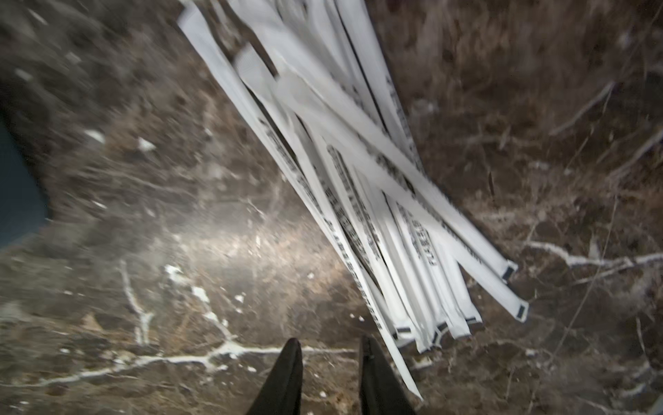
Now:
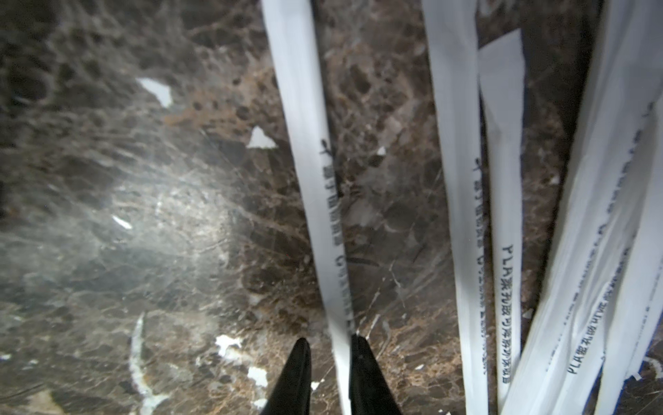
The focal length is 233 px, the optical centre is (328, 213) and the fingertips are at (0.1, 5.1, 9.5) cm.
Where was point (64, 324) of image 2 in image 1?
[88, 268]
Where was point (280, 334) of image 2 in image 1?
[201, 260]
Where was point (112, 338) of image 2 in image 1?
[113, 275]
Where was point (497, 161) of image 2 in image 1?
[275, 116]
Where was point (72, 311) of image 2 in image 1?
[90, 260]
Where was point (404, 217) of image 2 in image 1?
[241, 166]
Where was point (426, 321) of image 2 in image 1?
[294, 235]
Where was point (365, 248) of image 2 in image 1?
[226, 191]
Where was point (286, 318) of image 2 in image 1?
[200, 248]
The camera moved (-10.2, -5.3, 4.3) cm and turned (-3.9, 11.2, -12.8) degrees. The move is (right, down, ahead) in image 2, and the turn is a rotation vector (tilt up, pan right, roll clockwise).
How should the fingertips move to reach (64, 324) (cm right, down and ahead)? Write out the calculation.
Same point in image 1: (88, 268)
Lens distortion: small
Corrected for the turn = (88, 268) rotated by (3.9, -11.2, 12.8) degrees = (-36, 190)
Parallax in y = 190 - 324 = -134 px
Pixels from centre = 190 - 213 = -23 px
Depth = (focal length * move down - pixels from centre * move ahead) / parallax = (233 * (-5.3) - (-23) * 4.3) / (-134) = (-1234.9 - (-98.9)) / (-134) = -1136 / (-134) = 8.5 cm
Right of the camera ~ -9.7 cm
Down from the camera ~ 3.7 cm
Offset = (right, down, depth) - fingertips = (-9.7, 3.7, 8.5) - (0.1, 5.1, 9.5) = (-9.8, -1.4, -1.0) cm
Is that point where the fingertips would close? no
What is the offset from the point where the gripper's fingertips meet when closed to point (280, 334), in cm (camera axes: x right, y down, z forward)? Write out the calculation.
Same point in image 1: (201, 260)
Lens distortion: small
Corrected for the turn = (201, 260) rotated by (3.9, -11.2, 12.8) degrees = (129, 211)
Parallax in x = 129 - 280 = -151 px
Pixels from centre = 129 - 328 = -199 px
Depth = (focal length * move right - pixels from centre * move ahead) / parallax = (233 * (-10.2) - (-199) * 4.3) / (-151) = (-2376.6 - (-855.7)) / (-151) = -1520.9 / (-151) = 10.1 cm
Right of the camera ~ -2.1 cm
Down from the camera ~ 4.9 cm
Offset = (right, down, depth) - fingertips = (-2.1, 4.9, 10.1) - (0.1, 5.1, 9.5) = (-2.2, -0.2, 0.6) cm
Is that point where the fingertips would close? maybe
